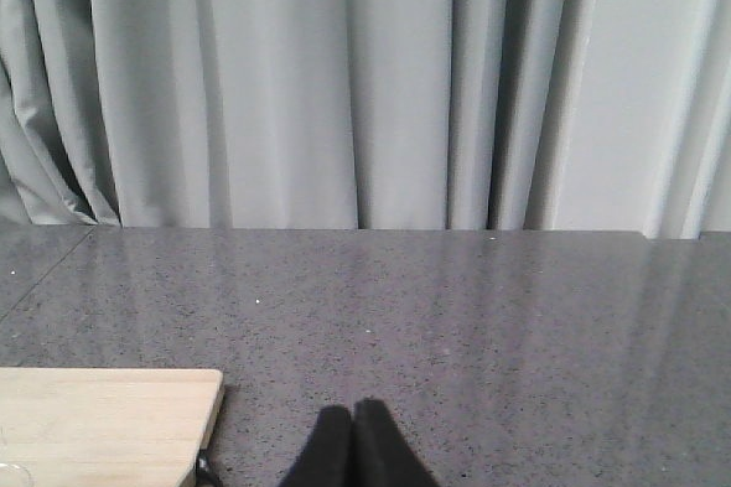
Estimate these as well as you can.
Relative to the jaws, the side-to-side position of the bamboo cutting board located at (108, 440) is 6.1 inches to the left.
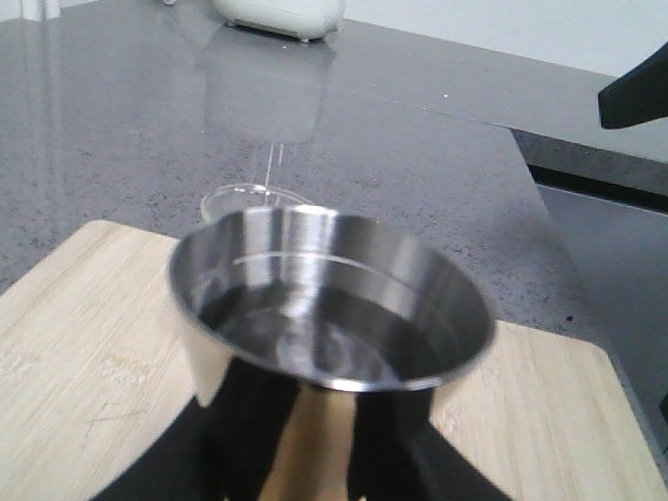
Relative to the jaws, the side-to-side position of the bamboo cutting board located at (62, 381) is 3.4 inches to the left.
